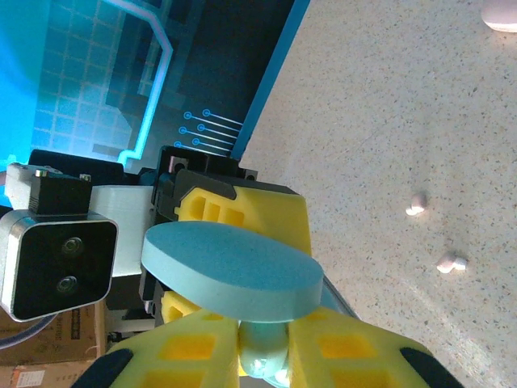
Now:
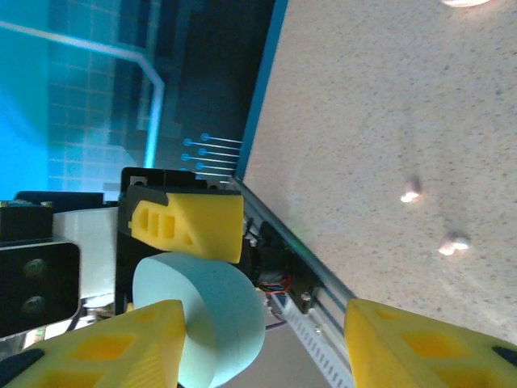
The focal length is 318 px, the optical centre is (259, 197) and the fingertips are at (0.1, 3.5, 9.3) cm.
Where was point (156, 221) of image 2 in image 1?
[215, 213]
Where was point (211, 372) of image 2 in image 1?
out of view
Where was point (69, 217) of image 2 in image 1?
[103, 193]
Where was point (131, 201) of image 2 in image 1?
[182, 186]
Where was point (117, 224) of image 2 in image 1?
[152, 205]
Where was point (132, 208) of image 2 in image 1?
[182, 193]
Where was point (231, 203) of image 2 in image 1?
[297, 203]
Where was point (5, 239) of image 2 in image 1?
[40, 212]
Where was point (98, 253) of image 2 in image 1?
[129, 233]
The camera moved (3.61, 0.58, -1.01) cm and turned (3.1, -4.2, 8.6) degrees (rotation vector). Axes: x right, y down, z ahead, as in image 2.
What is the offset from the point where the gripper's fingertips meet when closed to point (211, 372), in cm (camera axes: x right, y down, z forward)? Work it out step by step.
Same point in image 1: out of view, so can't triangulate
Depth ≈ 9.2 cm
Right of the camera = (x - centre x) * depth / focal length = (211 - 259) * 9.2 / 318 = -1.4 cm
Down from the camera = (y - centre y) * depth / focal length = (372 - 197) * 9.2 / 318 = 5.1 cm
Offset = (right, down, depth) - fingertips = (-1.4, 5.1, 9.2) - (0.1, 3.5, 9.3) = (-1.5, 1.6, -0.1) cm
Would closing now pinch that exact spot? maybe
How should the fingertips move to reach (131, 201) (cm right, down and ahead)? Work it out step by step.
Same point in image 1: (182, 186)
Lens distortion: small
With the camera's turn undone = (182, 186) rotated by (-3.1, 4.2, -8.6) degrees = (207, 213)
Shift in x = 207 - 131 = 76 px
Pixels from centre = 207 - 259 = -52 px
Depth = (focal length * move right - pixels from centre * move ahead) / shift = (318 * 3.61 - (-52) * (-1.01)) / 76 = (1147.98 - 52.52) / 76 = 1095.46 / 76 = 14.4 cm
Right of the camera = (x - centre x) * depth / focal length = (131 - 259) * 14.4 / 318 = -5.8 cm
Down from the camera = (y - centre y) * depth / focal length = (201 - 197) * 14.4 / 318 = 0.2 cm
Offset = (right, down, depth) - fingertips = (-5.8, 0.2, 14.4) - (0.1, 3.5, 9.3) = (-5.9, -3.3, 5.1) cm
Would closing now pinch that exact spot? no
